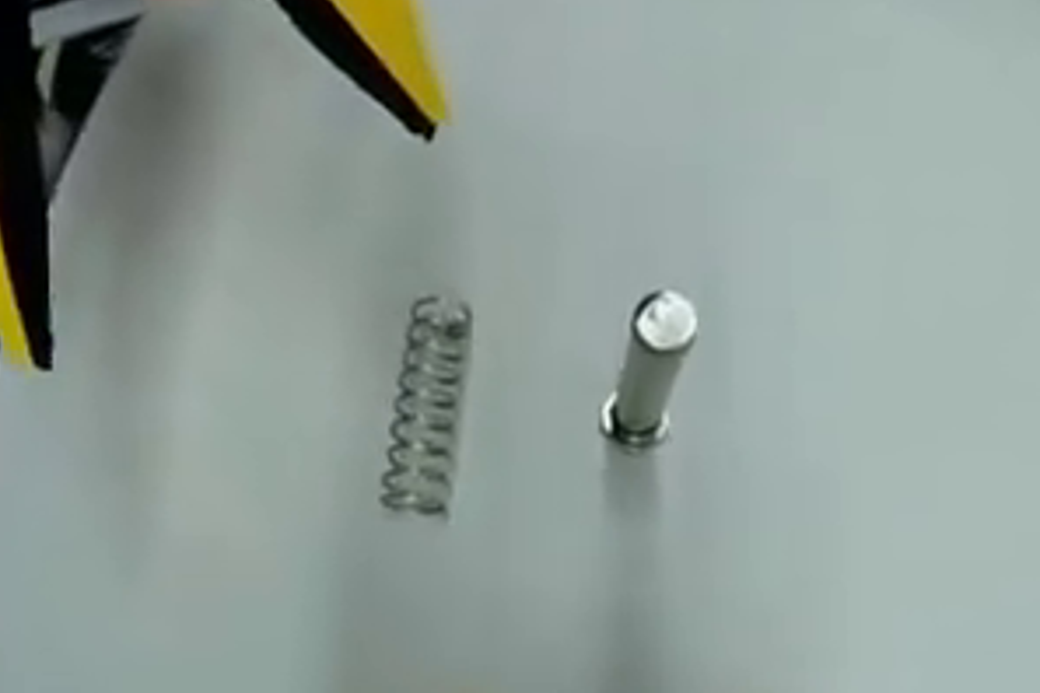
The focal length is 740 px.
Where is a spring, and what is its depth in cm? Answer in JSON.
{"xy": [435, 351], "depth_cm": 18.7}
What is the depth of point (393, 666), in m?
0.160
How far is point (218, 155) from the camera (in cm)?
20.8
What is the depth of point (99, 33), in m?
0.465
